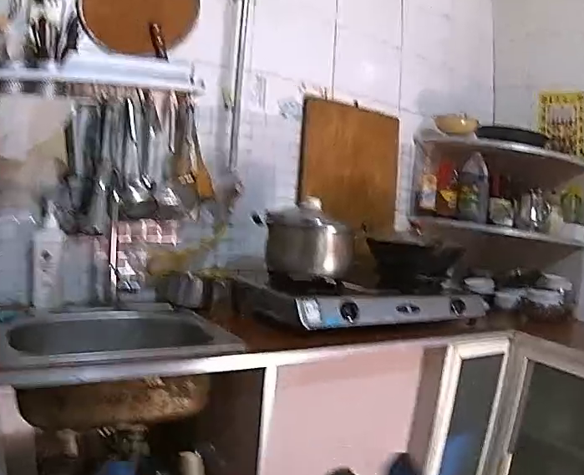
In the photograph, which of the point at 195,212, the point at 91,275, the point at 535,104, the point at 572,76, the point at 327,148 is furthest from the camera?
the point at 535,104

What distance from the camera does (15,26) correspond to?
1185 mm

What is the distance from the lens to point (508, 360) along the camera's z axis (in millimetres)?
1532

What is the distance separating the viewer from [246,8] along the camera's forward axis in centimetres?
155.3

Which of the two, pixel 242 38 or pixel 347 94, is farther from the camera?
pixel 347 94

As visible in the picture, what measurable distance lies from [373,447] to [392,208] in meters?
0.93

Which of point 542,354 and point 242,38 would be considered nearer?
point 542,354

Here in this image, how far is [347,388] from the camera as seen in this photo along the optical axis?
1254 millimetres

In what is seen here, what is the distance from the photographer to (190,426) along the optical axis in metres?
1.34

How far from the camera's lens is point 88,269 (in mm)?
1350

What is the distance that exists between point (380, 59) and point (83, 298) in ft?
4.50

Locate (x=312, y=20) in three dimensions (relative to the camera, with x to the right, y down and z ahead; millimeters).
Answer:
(82, -773, 1720)

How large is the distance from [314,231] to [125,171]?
527 mm

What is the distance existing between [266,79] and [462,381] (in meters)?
1.12

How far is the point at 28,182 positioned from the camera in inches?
47.82

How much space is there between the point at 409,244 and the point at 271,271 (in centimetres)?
42.3

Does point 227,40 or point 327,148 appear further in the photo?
point 327,148

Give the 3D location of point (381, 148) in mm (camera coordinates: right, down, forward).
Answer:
(332, -338, 1901)

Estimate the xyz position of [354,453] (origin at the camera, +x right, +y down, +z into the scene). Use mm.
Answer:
(177, 578, 1308)

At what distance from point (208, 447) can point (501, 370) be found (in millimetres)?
953

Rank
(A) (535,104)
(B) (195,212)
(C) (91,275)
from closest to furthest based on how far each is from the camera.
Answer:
1. (C) (91,275)
2. (B) (195,212)
3. (A) (535,104)

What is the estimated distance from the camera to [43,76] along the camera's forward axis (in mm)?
1183

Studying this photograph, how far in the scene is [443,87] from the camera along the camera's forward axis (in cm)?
210.6
